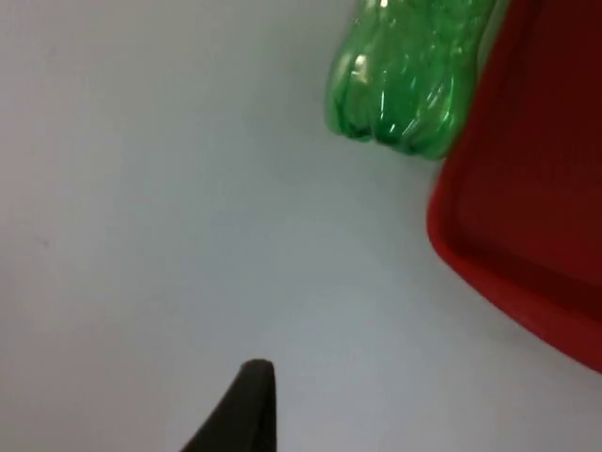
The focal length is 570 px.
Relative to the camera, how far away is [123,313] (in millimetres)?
300

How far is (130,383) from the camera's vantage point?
12.03 inches

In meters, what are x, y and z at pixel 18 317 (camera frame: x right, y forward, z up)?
(-0.149, 0.307, -0.040)

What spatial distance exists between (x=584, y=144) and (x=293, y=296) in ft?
0.50

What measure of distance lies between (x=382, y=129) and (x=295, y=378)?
13.7 centimetres

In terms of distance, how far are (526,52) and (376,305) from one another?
0.13 meters

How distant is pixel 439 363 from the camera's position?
28.6cm

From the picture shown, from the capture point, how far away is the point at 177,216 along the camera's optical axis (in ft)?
0.95

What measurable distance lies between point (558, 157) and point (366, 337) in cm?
12.3

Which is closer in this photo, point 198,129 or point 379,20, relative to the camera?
point 379,20

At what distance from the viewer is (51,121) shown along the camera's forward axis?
29.1 centimetres

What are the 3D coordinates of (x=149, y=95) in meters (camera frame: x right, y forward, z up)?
(-0.074, 0.284, 0.073)

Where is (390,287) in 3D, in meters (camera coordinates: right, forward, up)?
(0.045, 0.284, -0.022)

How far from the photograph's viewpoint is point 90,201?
0.29 meters

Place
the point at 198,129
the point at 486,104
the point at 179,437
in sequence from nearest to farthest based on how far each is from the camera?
1. the point at 486,104
2. the point at 198,129
3. the point at 179,437

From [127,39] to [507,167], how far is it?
0.19 metres

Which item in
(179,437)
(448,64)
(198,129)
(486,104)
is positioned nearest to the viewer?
(448,64)

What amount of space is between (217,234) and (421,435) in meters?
0.14

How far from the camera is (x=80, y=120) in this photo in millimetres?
290

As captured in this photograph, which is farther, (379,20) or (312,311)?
(312,311)

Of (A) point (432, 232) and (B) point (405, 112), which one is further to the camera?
(A) point (432, 232)

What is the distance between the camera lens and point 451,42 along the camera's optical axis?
0.723ft

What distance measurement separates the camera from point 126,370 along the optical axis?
11.99 inches
